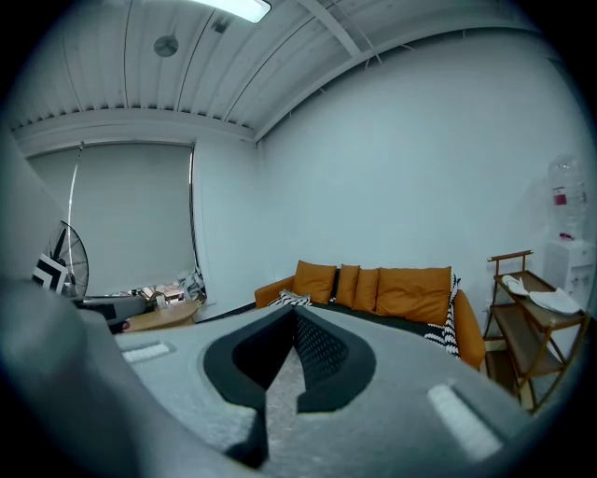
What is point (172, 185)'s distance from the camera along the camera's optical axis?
1431mm

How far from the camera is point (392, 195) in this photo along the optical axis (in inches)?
37.78

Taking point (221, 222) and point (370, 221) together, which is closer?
point (370, 221)

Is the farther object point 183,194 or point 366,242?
point 183,194

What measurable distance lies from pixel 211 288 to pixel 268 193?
1559 mm

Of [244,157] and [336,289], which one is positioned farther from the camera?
[244,157]

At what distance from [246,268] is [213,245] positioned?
57.9cm

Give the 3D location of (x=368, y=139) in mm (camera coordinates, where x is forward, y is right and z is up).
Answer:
(1007, 645, 850)

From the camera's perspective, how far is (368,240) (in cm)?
113.4

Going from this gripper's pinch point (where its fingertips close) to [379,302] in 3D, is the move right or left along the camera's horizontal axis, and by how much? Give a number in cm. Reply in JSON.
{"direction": "right", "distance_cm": 63.6}

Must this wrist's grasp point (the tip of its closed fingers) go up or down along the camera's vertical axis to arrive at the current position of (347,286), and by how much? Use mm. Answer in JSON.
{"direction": "down", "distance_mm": 369}

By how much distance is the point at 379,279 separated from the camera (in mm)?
980

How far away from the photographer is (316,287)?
130.9 cm

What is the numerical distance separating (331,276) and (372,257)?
409mm

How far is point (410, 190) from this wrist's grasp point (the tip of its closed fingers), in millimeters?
1217

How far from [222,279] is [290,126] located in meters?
2.261

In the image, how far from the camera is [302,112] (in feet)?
4.751

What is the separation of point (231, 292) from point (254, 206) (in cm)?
129.4

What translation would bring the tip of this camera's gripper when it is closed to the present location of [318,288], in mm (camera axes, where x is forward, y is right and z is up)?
(1181, 227, -440)

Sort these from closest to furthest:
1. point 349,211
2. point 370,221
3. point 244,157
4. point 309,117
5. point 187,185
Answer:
point 370,221
point 349,211
point 309,117
point 187,185
point 244,157

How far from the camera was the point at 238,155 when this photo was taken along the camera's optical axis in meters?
1.909

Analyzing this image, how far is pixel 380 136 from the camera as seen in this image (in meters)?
0.937

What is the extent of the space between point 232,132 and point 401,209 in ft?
7.711

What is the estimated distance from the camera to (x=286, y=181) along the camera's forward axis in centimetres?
178.3

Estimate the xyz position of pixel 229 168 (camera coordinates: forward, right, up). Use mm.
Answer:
(1828, -955, 990)

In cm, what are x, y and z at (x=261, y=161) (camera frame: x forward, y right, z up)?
(209.9, -54.9, 121.0)

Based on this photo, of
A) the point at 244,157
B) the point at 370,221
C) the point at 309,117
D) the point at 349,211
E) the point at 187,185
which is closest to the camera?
the point at 370,221
